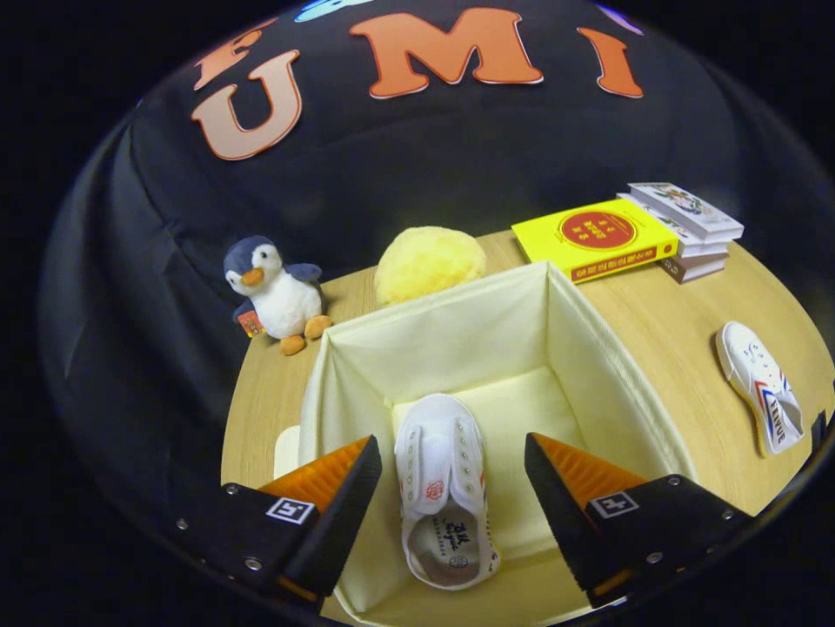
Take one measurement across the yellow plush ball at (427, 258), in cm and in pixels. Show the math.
Physical size ≈ 15.1 cm
Endpoints: (375, 274), (478, 243)
Size in the image = sqrt((478 - 375)^2 + (274 - 243)^2) = 108 px
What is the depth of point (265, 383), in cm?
43.4
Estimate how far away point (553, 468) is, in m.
0.102
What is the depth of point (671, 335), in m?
0.301
